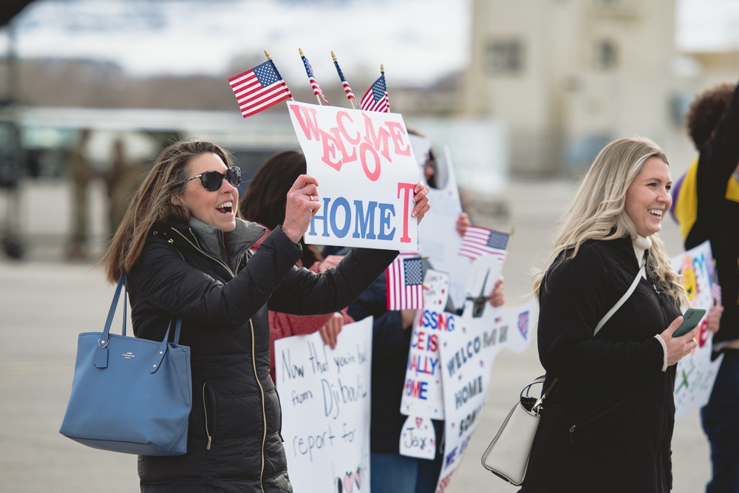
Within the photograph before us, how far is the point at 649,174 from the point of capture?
22.0 feet

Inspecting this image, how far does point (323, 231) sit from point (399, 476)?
2380mm

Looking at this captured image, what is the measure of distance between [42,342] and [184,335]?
14408mm

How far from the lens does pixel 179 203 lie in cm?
608

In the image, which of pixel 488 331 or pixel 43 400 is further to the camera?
pixel 43 400

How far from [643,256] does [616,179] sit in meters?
0.29

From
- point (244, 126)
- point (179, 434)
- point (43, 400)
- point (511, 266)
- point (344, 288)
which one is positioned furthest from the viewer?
point (244, 126)

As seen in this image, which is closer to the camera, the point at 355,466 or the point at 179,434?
the point at 179,434

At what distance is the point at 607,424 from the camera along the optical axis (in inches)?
249

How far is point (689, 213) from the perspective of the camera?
9.09 metres

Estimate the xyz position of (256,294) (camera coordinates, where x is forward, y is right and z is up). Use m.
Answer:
(5.58, -0.34, -0.14)

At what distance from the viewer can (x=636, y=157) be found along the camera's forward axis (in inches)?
264

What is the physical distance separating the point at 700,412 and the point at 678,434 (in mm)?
4141

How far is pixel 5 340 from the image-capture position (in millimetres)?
20047

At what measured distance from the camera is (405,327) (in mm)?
8570

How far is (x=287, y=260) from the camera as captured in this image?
5.70 meters

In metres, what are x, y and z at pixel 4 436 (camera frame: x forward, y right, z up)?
(13.04, -2.54, -1.32)

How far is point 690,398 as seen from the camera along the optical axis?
9047mm

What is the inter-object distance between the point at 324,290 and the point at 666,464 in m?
1.34

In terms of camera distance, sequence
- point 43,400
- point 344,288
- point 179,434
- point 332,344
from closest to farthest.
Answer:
point 179,434 < point 344,288 < point 332,344 < point 43,400

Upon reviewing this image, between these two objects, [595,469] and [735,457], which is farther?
[735,457]

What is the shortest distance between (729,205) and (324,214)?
3.21m

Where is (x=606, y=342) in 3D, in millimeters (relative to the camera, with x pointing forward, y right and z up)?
(6270, 792, -321)
